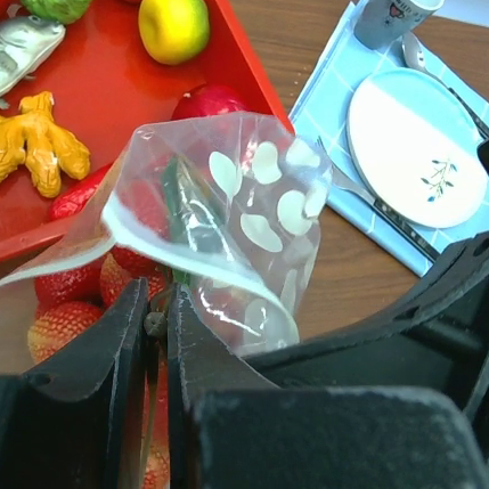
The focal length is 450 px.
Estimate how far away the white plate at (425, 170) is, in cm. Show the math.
Physical span ≈ 20.8 cm
Opposite edges: (365, 81), (470, 216)
Apparent span = √((470 − 365)² + (216 − 81)²) = 171 px
Depth = focal length × physical span ÷ apparent span = 450 × 20.8 ÷ 171 = 54.7 cm
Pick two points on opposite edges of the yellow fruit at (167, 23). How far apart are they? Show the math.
Physical span ≈ 7.0 cm
Opposite edges: (139, 27), (208, 19)
Apparent span = √((208 − 139)² + (27 − 19)²) = 69 px
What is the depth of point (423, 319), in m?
0.136
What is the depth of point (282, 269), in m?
0.186
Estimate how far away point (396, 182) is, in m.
0.513
